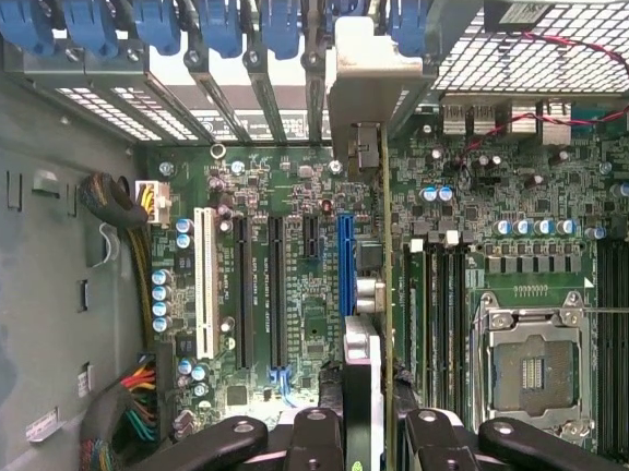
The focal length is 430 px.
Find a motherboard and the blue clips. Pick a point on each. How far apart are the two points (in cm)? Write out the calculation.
Motherboard: at (299, 201), depth ≈ 25.8 cm
Blue clips: at (159, 21), depth ≈ 13.4 cm
Gap across the image ≈ 5.3 cm
Depth gap = 25.8 − 13.4 = 12.4 cm
Total distance = √(gap across the image² + depth gap²) = √(5.3² + 12.4²) = 13.5 cm
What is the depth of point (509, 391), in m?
0.265
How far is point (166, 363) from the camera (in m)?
0.241
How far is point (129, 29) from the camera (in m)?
0.143
